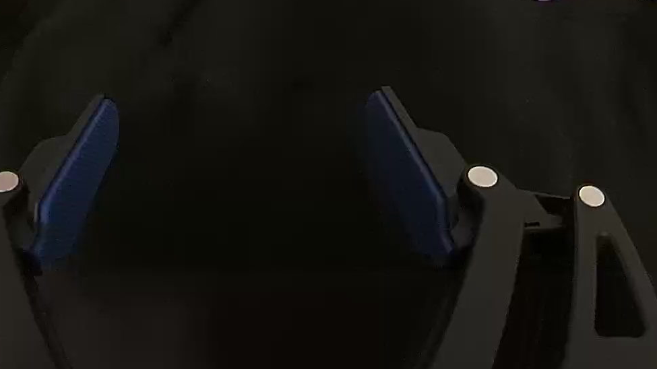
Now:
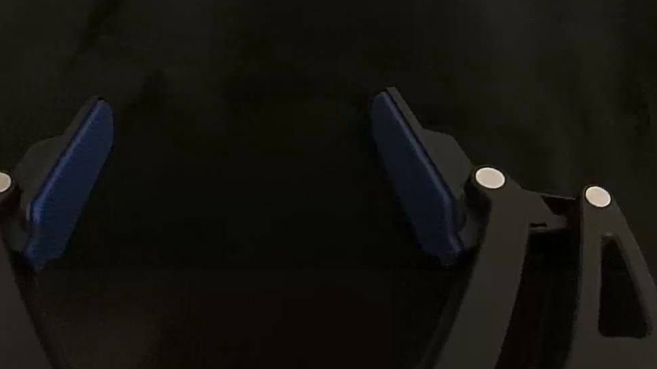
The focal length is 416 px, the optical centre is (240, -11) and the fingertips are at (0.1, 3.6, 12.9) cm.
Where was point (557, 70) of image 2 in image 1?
[566, 82]
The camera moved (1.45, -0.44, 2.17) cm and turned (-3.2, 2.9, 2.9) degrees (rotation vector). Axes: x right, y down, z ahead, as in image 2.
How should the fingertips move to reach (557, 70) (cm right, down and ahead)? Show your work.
Same point in image 1: (566, 82)
Lens distortion: too large to triangulate
Estimated depth ≈ 11.5 cm
Right of the camera ≈ 11.4 cm
Down from the camera ≈ 2.9 cm
From the fingertips = (right, down, depth) - fingertips = (11.4, 2.9, 11.5) - (0.1, 3.6, 12.9) = (11.3, -0.7, -1.4) cm
If I closed now, would that point be between the fingertips? no
